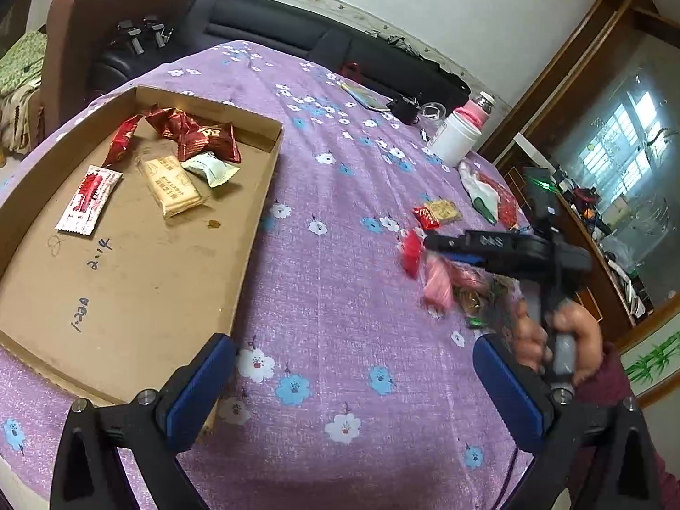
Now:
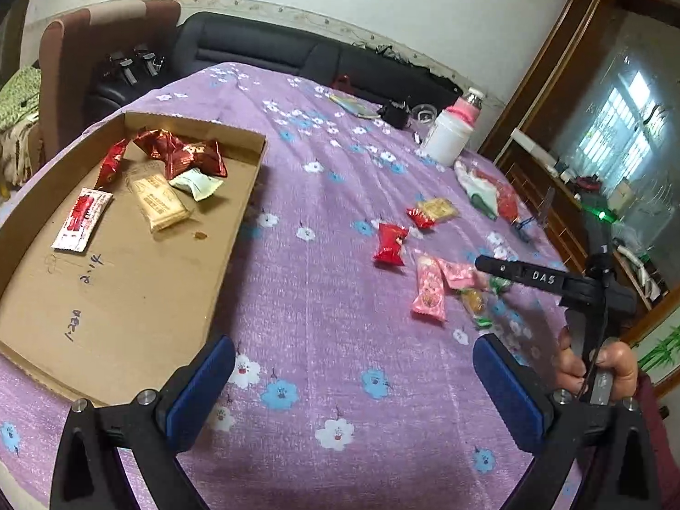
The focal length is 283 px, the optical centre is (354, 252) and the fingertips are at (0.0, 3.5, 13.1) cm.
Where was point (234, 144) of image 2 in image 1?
[248, 129]
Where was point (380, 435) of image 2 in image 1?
[384, 430]
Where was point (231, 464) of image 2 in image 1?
[245, 457]
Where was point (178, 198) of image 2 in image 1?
[192, 183]
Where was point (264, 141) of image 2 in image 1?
[280, 128]
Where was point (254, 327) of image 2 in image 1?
[268, 322]
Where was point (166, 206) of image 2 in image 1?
[180, 191]
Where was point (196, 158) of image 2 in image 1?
[211, 141]
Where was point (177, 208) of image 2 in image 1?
[190, 193]
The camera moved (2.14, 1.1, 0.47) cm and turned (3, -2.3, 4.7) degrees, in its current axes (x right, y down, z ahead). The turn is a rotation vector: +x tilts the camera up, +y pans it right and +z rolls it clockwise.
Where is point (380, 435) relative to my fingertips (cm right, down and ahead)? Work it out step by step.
In image 1: (384, 430)
Lens distortion: too large to triangulate
Estimated depth ≈ 16.2 cm
Right of the camera ≈ 1.8 cm
Down from the camera ≈ 12.4 cm
From the fingertips = (right, down, depth) - fingertips = (1.8, 12.4, 16.2) - (0.0, 3.5, 13.1) = (1.8, 8.9, 3.1) cm
If I closed now, would that point be between the fingertips? no
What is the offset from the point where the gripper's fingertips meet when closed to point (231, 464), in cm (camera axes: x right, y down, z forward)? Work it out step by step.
In image 1: (245, 457)
Lens distortion: too large to triangulate
Estimated depth ≈ 11.3 cm
Right of the camera ≈ -6.9 cm
Down from the camera ≈ 11.8 cm
From the fingertips = (right, down, depth) - fingertips = (-6.9, 11.8, 11.3) - (0.0, 3.5, 13.1) = (-6.9, 8.3, -1.8) cm
If I closed now, would that point be between the fingertips? no
